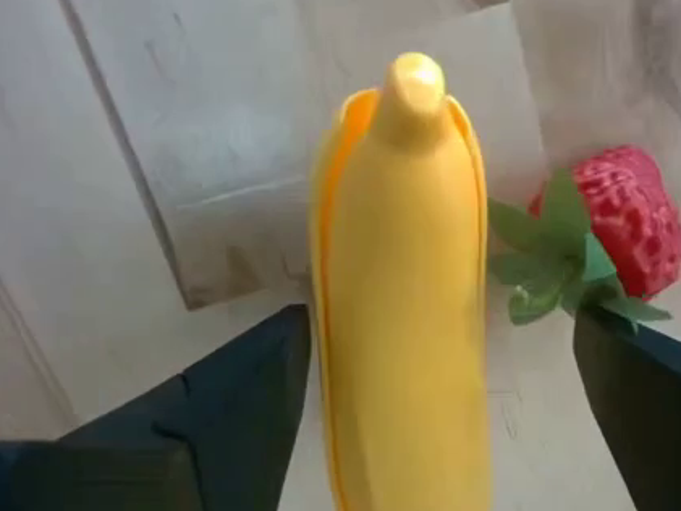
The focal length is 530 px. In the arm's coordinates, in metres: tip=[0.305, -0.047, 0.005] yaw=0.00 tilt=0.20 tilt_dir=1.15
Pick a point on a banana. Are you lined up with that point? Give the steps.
Banana: pixel (397, 298)
Where the gripper would land: (458, 330)
Offset right in the picture ≈ -0.014 m
Offset up in the picture ≈ 0.013 m
Picture right, in the arm's axes = (cos(yaw), sin(yaw)) = (cos(0.00), sin(0.00)) = (1.000, 0.000)
Picture up, in the arm's axes = (-sin(yaw), cos(yaw)) = (0.000, 1.000)
Move = offset right × picture right + offset up × picture up = -0.014 × (1.000, 0.000) + 0.013 × (0.000, 1.000) = (-0.014, 0.013) m
Goal = tip + move = (0.305, -0.047) + (-0.014, 0.013) = (0.291, -0.034) m
Length of the move = √((-0.014)² + 0.013²) = 0.019 m
Lined up (within 0.02 m)? 0.019 < 0.02, so yes
